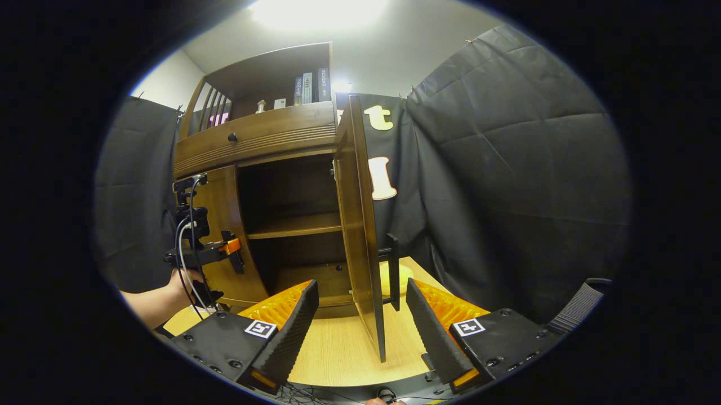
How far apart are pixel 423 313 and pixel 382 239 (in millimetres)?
1270

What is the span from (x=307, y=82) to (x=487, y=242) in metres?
1.240

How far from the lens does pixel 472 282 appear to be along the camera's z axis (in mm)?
819

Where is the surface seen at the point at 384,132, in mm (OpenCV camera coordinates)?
(195, -724, 1429)

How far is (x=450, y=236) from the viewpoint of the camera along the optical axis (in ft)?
3.300

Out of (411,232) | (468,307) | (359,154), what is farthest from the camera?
(411,232)

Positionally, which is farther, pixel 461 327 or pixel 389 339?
pixel 389 339

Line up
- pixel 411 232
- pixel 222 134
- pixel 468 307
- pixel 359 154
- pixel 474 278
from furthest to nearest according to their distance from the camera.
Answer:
1. pixel 411 232
2. pixel 474 278
3. pixel 222 134
4. pixel 359 154
5. pixel 468 307

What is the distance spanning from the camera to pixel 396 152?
140.0cm

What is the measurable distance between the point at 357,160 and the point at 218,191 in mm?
473

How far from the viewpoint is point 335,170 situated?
0.451 metres

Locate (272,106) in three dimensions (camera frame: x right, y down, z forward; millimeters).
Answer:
(-490, -625, 765)

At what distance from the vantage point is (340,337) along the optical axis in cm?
44.6

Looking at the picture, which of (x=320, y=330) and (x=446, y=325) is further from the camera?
(x=320, y=330)

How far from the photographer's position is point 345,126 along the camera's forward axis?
0.675 ft

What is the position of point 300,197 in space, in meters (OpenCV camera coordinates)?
(-0.300, -0.054, 0.855)

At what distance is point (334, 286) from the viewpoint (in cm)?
67.2

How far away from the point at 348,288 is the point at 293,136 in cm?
63.0

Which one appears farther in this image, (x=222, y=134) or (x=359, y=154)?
(x=222, y=134)

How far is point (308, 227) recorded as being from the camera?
52.0 centimetres

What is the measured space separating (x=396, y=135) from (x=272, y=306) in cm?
156.3

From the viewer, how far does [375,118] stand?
57.11 inches

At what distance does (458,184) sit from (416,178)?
0.405 m
